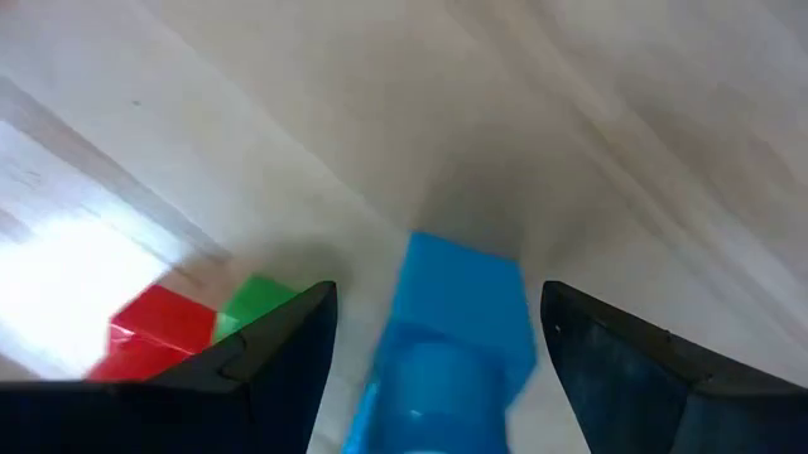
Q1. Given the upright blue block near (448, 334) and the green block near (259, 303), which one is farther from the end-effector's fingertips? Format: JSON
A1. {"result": "green block"}

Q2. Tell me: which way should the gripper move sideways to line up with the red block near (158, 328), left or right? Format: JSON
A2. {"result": "left"}

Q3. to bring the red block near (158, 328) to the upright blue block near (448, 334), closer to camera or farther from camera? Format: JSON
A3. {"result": "closer"}

